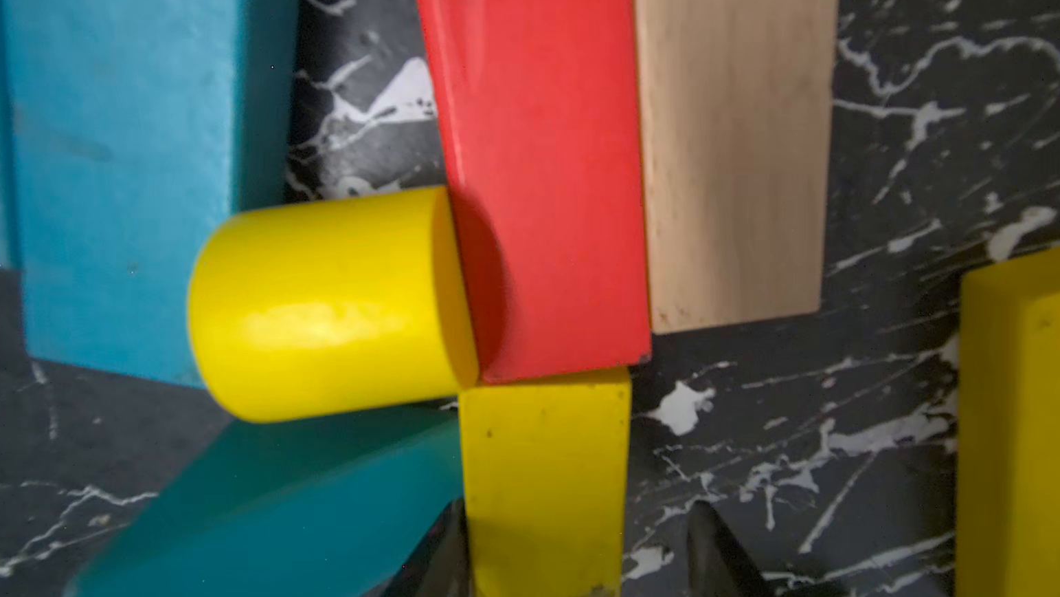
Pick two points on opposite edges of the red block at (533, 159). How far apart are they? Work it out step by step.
Physical size ≈ 2.8 cm
Opposite edges: (447, 170), (639, 146)
Size in the image = √((639 - 447)² + (170 - 146)²) = 193 px
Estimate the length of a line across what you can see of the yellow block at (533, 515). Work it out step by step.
Physical size ≈ 2.9 cm
Opposite edges: (468, 520), (624, 510)
Size in the image = √((624 - 468)² + (520 - 510)²) = 156 px
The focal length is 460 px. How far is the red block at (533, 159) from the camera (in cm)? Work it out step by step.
Distance from the camera = focal length · physical size / size in the image = 460 · 2.8 / 193 = 6.7 cm
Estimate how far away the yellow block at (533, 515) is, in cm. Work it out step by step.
Distance from the camera = focal length · physical size / size in the image = 460 · 2.9 / 156 = 8.6 cm
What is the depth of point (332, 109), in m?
0.077
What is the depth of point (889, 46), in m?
0.081
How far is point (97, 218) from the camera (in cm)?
6.6
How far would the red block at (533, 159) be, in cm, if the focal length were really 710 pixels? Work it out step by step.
Distance from the camera = focal length · physical size / size in the image = 710 · 2.8 / 193 = 10.3 cm
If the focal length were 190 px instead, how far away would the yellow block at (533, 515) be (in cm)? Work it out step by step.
Distance from the camera = focal length · physical size / size in the image = 190 · 2.9 / 156 = 3.5 cm
